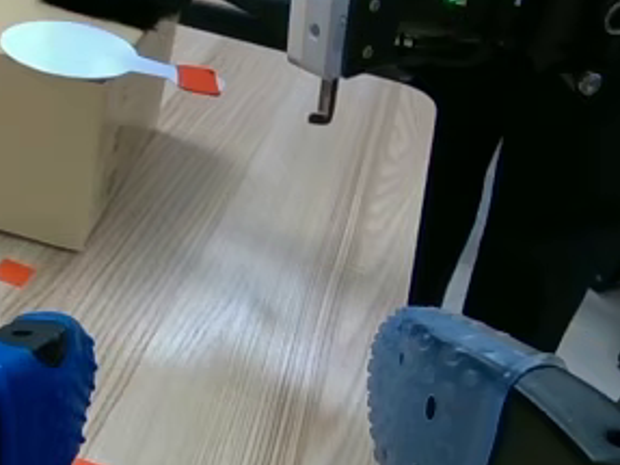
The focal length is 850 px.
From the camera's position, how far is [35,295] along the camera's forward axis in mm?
421

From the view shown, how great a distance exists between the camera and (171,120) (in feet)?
2.013

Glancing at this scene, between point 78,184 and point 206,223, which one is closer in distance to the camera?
point 78,184

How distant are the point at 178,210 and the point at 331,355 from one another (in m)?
0.143

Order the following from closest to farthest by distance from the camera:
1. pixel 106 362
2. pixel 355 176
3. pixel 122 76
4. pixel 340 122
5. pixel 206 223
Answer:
pixel 106 362
pixel 122 76
pixel 206 223
pixel 355 176
pixel 340 122

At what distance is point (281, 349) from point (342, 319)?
0.048 m

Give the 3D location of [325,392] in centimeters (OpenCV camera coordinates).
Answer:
(0.7, 7.9, 41.8)

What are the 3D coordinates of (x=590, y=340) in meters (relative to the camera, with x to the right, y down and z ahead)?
(0.546, 0.218, 1.775)

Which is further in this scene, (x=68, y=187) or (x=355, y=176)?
(x=355, y=176)

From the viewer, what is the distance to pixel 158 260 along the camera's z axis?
0.473 m

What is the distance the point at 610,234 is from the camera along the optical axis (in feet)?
3.138

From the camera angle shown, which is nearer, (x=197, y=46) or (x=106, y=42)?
(x=106, y=42)

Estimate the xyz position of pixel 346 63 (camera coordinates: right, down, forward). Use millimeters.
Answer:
(15, -73, 389)

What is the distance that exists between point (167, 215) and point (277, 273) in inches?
3.07

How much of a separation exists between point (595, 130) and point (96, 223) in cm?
57.9

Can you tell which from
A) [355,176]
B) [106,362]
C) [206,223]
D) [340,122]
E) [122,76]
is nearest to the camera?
[106,362]

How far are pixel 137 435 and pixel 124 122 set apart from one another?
0.629ft

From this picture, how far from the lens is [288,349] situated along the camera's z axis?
438mm

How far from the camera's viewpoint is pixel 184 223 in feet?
1.673

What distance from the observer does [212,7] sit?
0.826 m

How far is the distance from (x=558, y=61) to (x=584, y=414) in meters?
0.359

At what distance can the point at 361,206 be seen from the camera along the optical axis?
0.580 m

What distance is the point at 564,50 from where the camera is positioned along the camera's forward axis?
436 millimetres
